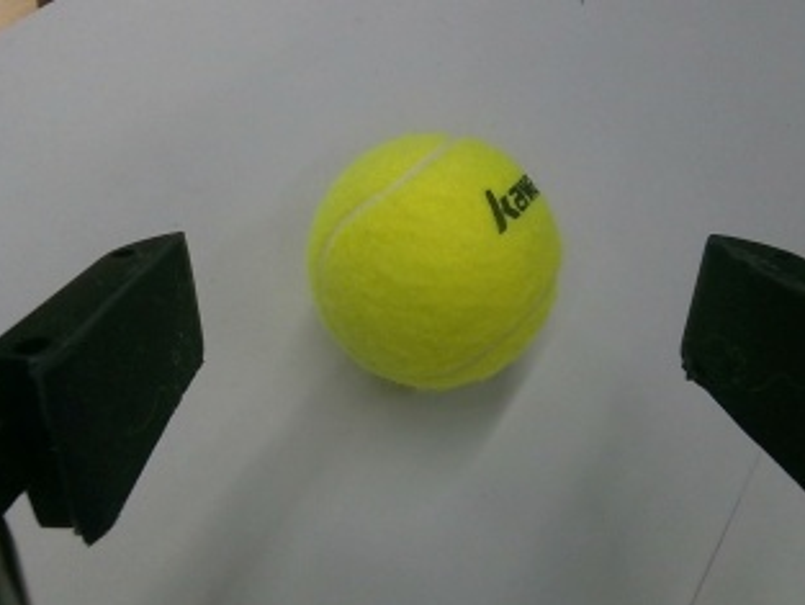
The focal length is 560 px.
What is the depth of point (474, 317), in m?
0.123
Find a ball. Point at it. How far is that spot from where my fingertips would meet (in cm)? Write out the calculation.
Where the fingertips would meet: at (430, 284), depth: about 10.8 cm
Ball: at (435, 261), depth: about 11.9 cm
Ahead = object depth - fingertip depth = 11.9 - 10.8 = 1.1 cm
Right of the fingertips: about 0.2 cm
Down from the fingertips: about -0.6 cm
Total distance = sqrt(ahead^2 + right^2 + down^2) = sqrt(1.1^2 + 0.2^2 + (-0.6)^2) = 1.3 cm
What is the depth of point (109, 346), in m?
0.072
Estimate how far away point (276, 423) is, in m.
0.159
